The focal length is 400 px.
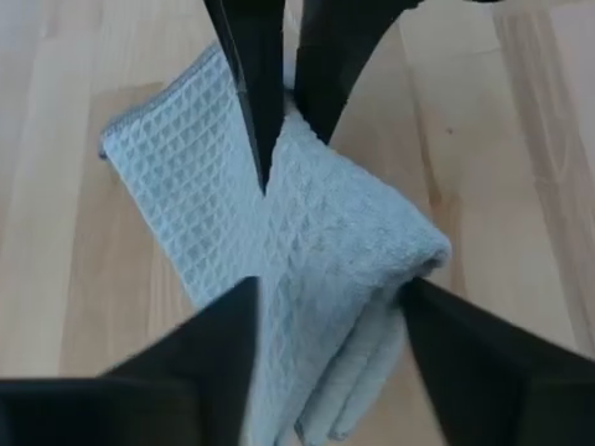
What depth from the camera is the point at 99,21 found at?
27.0cm

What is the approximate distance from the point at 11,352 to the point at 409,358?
20.1 cm

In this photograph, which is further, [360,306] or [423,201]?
[423,201]

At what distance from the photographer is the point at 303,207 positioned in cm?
11.8

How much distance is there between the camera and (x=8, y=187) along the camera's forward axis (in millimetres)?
240

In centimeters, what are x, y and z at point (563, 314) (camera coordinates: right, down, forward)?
(11.1, 3.8, 16.6)

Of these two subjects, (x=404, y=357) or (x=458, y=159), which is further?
(x=458, y=159)

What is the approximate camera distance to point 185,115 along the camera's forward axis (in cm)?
19.8

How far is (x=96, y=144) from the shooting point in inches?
9.37

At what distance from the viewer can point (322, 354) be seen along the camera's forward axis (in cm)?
10.9

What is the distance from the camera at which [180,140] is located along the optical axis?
0.20 m

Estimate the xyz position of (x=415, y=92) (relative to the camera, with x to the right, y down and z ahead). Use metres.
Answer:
(0.062, -0.068, 0.210)

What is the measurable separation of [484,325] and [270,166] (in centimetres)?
8.3

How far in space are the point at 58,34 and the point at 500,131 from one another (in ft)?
0.94

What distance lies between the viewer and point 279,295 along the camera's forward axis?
12.0 cm

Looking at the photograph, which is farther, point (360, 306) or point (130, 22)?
point (130, 22)

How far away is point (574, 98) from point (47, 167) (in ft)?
0.95

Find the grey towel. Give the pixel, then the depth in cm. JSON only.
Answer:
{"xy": [294, 236], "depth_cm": 11.9}
